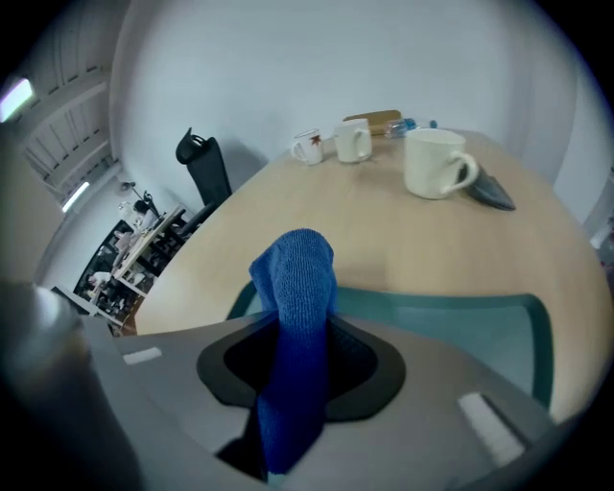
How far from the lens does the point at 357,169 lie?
30.5cm

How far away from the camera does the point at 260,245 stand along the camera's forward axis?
0.234 m

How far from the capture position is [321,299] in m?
0.094

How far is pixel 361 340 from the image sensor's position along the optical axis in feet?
0.201

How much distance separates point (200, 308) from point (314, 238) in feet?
0.697

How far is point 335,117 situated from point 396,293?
0.762m

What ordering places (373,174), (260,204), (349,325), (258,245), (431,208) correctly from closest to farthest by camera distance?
(349,325)
(431,208)
(258,245)
(373,174)
(260,204)

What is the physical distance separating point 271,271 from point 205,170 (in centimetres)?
104.8

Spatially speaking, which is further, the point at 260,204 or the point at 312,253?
the point at 260,204

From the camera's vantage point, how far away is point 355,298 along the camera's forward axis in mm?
128

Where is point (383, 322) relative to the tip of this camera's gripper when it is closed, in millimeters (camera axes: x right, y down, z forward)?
(75, 18, 0)

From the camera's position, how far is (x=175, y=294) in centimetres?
22.5

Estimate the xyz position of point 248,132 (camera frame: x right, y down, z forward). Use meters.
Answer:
(-0.348, -0.669, 0.728)

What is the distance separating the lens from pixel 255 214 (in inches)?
12.44

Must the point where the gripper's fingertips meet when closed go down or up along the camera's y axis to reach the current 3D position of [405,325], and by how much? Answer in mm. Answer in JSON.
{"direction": "down", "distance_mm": 19}

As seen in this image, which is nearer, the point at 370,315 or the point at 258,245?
the point at 370,315

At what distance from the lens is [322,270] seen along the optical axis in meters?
0.105

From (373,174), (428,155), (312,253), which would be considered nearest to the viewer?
(312,253)

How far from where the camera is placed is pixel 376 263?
149 mm

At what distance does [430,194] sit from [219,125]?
3.877 feet

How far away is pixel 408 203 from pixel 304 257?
188mm

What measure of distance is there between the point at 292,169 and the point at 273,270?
0.426m

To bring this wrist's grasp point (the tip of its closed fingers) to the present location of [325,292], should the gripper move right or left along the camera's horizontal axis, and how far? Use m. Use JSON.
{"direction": "right", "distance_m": 0.021}

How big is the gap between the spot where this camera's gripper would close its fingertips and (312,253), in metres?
0.045

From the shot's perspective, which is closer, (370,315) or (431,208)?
(370,315)

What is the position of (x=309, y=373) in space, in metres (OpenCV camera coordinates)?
(0.002, 0.085, 0.074)

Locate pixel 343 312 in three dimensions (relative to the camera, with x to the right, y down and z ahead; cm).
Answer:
(3.6, 6.7, 12.6)
